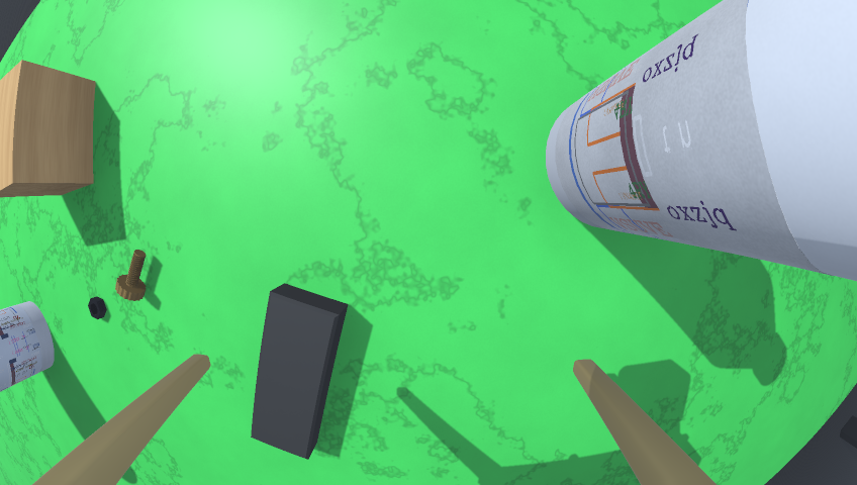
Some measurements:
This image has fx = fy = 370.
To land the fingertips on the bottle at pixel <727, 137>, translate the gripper 6.4 centimeters to the right, 6.1 centimeters up and 3.2 centimeters back.
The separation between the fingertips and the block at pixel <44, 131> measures 23.3 centimeters.
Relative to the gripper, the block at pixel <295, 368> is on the left.
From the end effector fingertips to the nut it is 21.8 centimeters.
